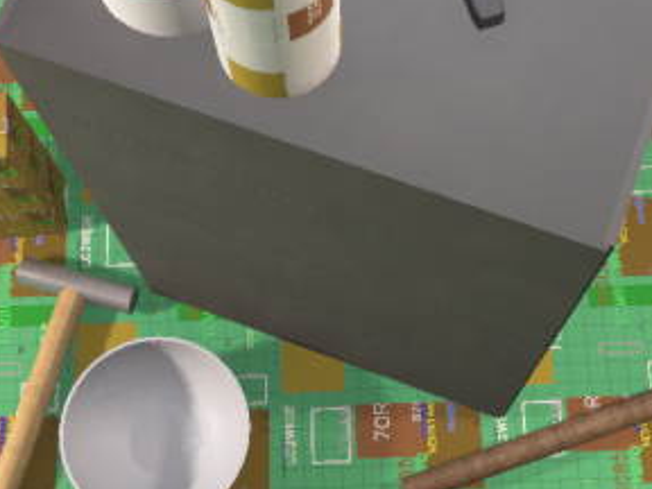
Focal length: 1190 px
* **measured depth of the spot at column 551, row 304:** 70 centimeters
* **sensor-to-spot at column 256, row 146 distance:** 63 centimeters
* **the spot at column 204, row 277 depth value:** 97 centimeters
